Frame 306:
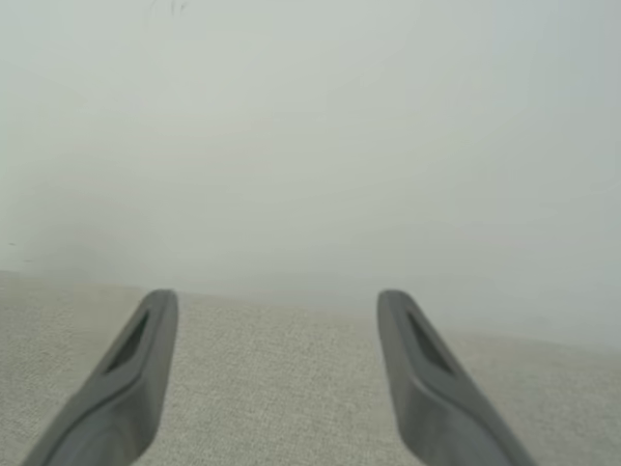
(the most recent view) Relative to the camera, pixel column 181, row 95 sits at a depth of 601 mm.
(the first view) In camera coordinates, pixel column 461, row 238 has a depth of 566 mm.
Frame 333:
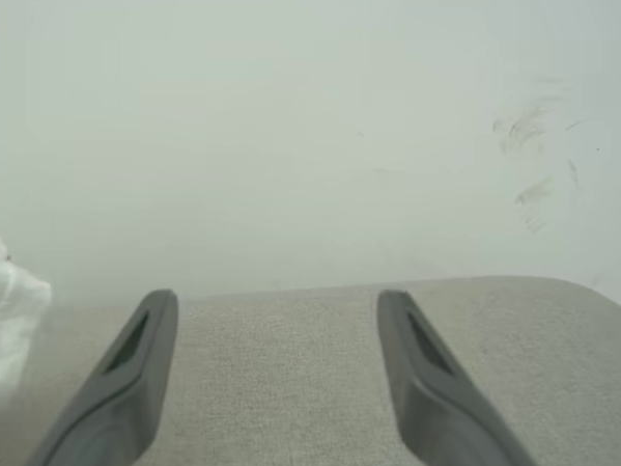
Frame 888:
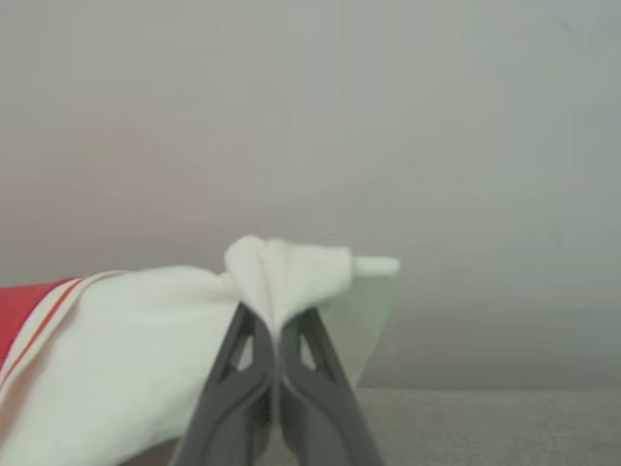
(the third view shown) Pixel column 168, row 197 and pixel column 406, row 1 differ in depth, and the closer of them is pixel column 406, row 1.
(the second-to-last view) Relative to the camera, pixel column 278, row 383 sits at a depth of 364 mm.
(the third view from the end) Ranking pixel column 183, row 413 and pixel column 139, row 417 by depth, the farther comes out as pixel column 183, row 413.
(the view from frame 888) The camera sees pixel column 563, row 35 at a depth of 312 mm.
